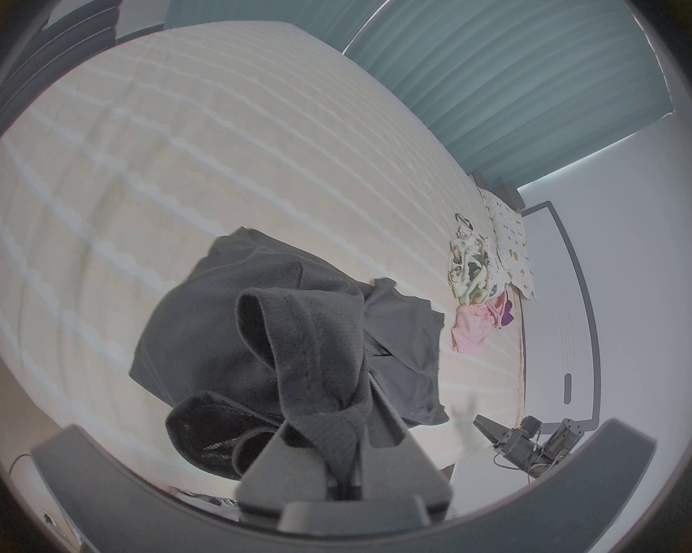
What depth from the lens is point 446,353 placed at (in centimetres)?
37.2

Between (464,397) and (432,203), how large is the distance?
523 millimetres

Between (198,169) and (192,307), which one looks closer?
(192,307)

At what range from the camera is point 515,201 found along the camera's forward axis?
1189 millimetres

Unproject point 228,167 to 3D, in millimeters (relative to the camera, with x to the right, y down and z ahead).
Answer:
(-149, -138, 204)

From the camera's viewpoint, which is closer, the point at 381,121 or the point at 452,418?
the point at 452,418

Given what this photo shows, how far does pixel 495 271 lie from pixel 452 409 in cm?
35.9

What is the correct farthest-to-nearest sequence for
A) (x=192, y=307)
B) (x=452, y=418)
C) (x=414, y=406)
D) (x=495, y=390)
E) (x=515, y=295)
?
(x=515, y=295)
(x=495, y=390)
(x=452, y=418)
(x=414, y=406)
(x=192, y=307)

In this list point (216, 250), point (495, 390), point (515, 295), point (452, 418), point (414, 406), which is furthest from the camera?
point (515, 295)

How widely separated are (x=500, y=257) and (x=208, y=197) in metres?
1.14

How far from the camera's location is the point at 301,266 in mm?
182

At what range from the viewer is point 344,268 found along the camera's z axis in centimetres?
27.1

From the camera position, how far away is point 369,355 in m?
0.24

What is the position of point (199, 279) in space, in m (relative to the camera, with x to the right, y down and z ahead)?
(-0.126, 0.003, 0.143)

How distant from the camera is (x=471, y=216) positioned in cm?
74.9

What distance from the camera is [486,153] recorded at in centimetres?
117.7

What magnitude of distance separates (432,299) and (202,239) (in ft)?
1.32

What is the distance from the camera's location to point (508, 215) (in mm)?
1033

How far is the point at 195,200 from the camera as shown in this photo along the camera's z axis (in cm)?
17.2

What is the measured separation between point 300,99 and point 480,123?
144.3 centimetres

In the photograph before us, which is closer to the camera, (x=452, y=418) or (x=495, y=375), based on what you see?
(x=452, y=418)

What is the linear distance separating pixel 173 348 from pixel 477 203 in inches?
49.89

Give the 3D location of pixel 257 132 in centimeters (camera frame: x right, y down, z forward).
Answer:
(-13.6, -22.2, 24.0)
